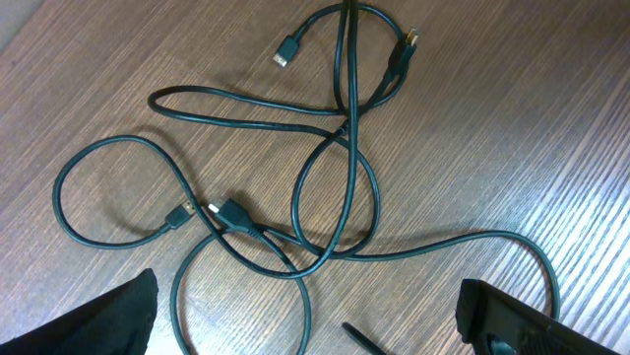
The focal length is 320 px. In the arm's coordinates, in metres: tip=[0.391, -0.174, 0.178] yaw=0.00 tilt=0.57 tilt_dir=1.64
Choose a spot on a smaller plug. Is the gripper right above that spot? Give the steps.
Smaller plug: pixel (230, 212)
Going straight down, the gripper lands at: (321, 246)
Error right in the image ≈ -0.079 m
Error up in the image ≈ 0.029 m
Image right, in the arm's axes = (cos(yaw), sin(yaw)) = (cos(0.00), sin(0.00)) = (1.000, 0.000)
Image up, in the arm's axes = (-sin(yaw), cos(yaw)) = (0.000, 1.000)
Move = error right × image right + error up × image up = -0.079 × (1.000, 0.000) + 0.029 × (0.000, 1.000) = (-0.079, 0.029) m
New position = tip + move = (0.391, -0.174) + (-0.079, 0.029) = (0.312, -0.145) m
Length of the move = √((-0.079)² + 0.029²) = 0.084 m
Lined up (within 0.02 m)? 0.084 ≥ 0.02, so no
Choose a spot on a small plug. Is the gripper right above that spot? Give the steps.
Small plug: pixel (289, 45)
Going straight down, the gripper lands at: (321, 246)
Error right in the image ≈ -0.031 m
Error up in the image ≈ 0.185 m
Image right, in the arm's axes = (cos(yaw), sin(yaw)) = (cos(0.00), sin(0.00)) = (1.000, 0.000)
Image up, in the arm's axes = (-sin(yaw), cos(yaw)) = (0.000, 1.000)
Move = error right × image right + error up × image up = -0.031 × (1.000, 0.000) + 0.185 × (0.000, 1.000) = (-0.031, 0.185) m
New position = tip + move = (0.391, -0.174) + (-0.031, 0.185) = (0.360, 0.011) m
Length of the move = √((-0.031)² + 0.185²) = 0.188 m
Lined up (within 0.02 m)? 0.188 ≥ 0.02, so no
